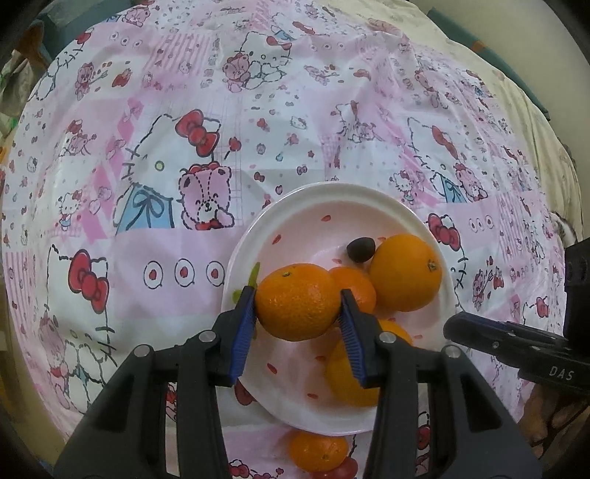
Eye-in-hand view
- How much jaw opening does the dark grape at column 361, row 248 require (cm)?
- around 2.4 cm
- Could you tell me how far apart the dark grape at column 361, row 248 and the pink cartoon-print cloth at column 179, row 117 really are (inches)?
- around 8.2 in
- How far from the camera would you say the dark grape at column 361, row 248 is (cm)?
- around 17.5 cm
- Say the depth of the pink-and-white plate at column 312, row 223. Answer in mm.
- around 180 mm
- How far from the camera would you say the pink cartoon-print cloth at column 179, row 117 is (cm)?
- around 17.9 cm
